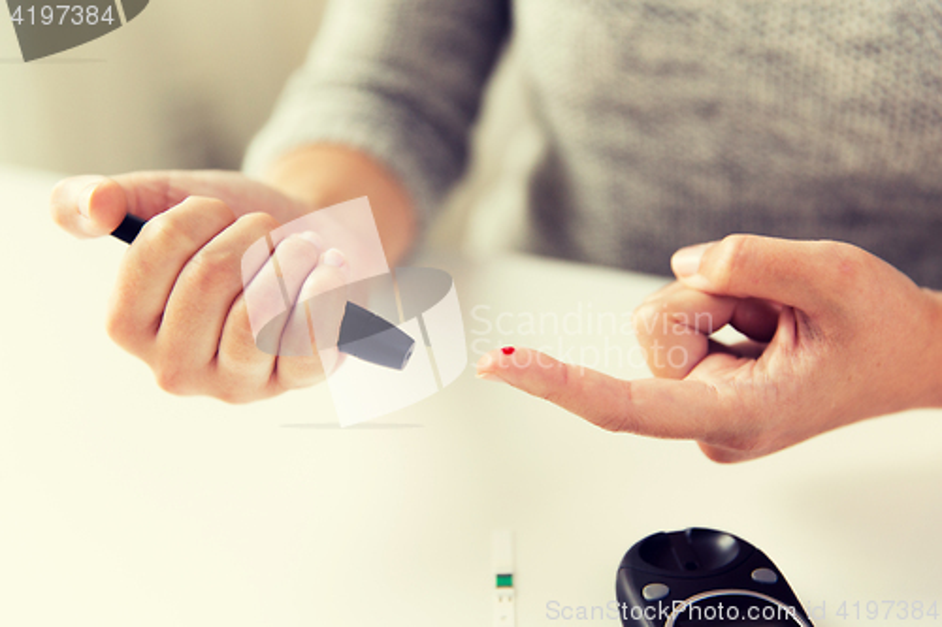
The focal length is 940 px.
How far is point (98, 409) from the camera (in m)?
0.380
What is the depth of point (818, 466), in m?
0.344
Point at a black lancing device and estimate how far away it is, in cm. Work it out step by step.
Position in the image: (353, 326)
Edge pixels: (119, 225), (409, 356)
Size in pixels = sqrt((409 - 119)**2 + (356 - 225)**2) = 318 px
True size ~ 9.8 cm
Depth = focal length * true size / size in pixels = 940 * 9.8 / 318 = 29.0 cm
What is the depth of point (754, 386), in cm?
29.4
